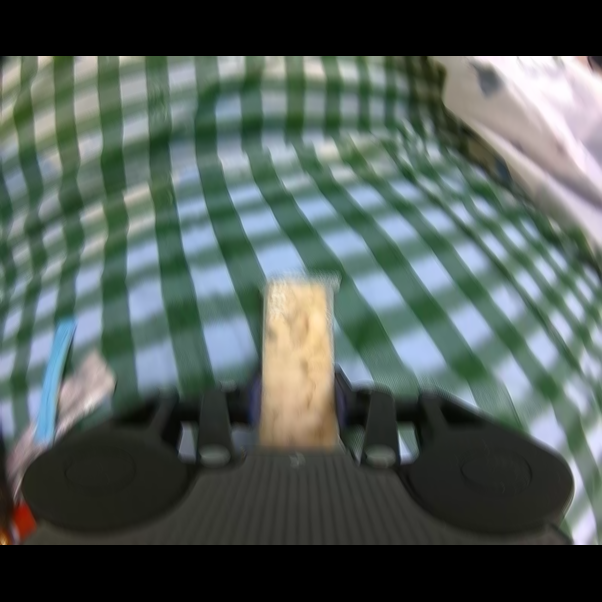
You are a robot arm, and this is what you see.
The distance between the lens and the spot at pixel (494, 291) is 20.6cm.
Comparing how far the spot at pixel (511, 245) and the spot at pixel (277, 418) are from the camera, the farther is the spot at pixel (511, 245).
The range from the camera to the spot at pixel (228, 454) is 5.7cm.
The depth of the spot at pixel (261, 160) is 31.2cm.
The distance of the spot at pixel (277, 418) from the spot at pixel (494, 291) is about 21.6cm.
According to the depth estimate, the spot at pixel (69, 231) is 24.0cm from the camera.
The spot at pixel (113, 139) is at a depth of 23.0cm.
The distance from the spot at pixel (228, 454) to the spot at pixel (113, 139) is 34.9cm.
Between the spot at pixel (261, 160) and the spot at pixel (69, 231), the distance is 25.3cm.
